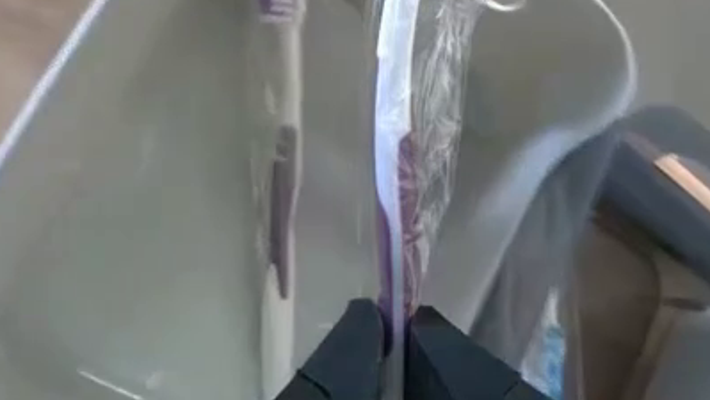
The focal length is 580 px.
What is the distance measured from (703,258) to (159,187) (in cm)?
24.8

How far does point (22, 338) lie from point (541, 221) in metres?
0.21

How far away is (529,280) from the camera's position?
254 millimetres

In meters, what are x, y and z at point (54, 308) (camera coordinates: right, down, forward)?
(-0.107, 0.039, 0.200)

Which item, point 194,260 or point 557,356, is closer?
point 194,260

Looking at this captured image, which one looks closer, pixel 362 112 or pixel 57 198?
pixel 57 198

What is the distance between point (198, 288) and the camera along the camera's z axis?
0.716 feet

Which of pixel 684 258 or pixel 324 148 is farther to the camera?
pixel 684 258

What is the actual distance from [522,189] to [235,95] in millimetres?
120

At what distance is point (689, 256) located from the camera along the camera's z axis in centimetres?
27.8

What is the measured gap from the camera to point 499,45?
0.23m

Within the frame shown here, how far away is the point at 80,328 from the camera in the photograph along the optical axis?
20.4cm

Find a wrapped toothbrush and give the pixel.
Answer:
(390, 169)

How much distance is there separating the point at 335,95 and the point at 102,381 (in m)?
0.14

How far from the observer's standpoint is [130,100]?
205mm

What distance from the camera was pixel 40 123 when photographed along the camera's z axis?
0.637 feet

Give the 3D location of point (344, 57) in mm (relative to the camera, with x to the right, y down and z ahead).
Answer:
(-4, -56, 229)

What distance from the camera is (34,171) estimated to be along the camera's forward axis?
7.66 inches
